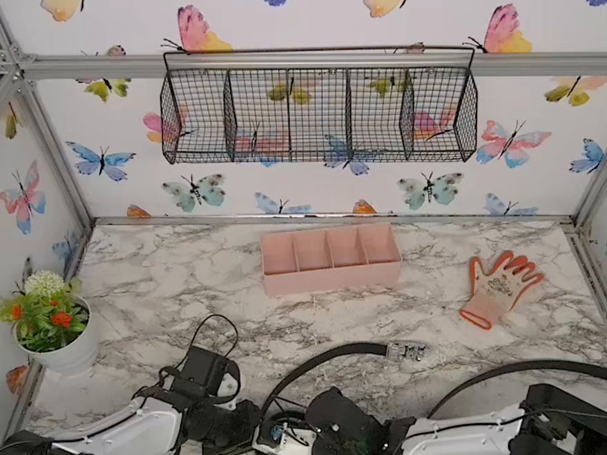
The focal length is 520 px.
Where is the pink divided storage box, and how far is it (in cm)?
(338, 256), 116.5 cm
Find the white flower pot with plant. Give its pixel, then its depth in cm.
(50, 314), 87.1 cm
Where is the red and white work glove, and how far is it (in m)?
(494, 292), 1.089 m
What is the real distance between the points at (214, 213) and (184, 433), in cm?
69.1
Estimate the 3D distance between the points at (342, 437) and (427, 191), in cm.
72.0
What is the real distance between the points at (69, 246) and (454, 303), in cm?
88.7
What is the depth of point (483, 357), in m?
1.004
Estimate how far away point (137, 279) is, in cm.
112.6
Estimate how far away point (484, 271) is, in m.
1.118
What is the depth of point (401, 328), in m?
1.047
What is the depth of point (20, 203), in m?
1.023
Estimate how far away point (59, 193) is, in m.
1.150
